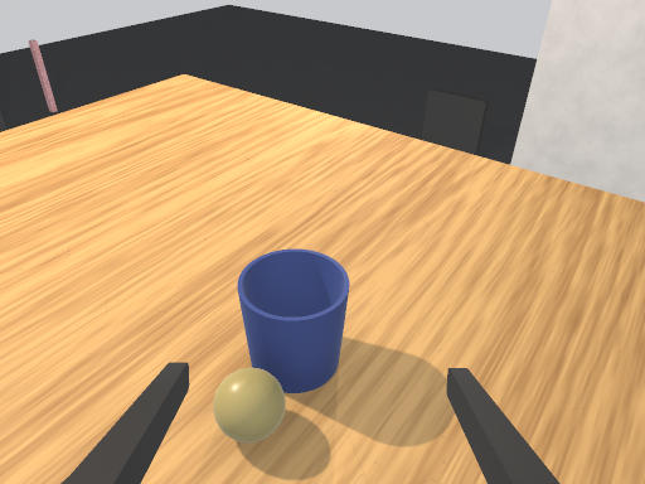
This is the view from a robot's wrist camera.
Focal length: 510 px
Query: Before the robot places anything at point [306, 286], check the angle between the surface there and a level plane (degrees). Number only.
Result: 87
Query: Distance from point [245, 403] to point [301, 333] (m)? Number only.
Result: 0.051
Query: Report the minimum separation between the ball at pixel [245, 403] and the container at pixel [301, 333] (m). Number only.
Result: 0.007
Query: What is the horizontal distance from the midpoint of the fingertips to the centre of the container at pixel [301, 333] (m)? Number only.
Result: 0.145
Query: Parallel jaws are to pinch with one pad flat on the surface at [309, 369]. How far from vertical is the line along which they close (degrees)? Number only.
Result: 86
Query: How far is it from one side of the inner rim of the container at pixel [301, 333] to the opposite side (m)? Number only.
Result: 0.065
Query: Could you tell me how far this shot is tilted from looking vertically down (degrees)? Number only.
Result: 55
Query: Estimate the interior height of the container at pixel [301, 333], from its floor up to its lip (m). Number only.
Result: 0.063
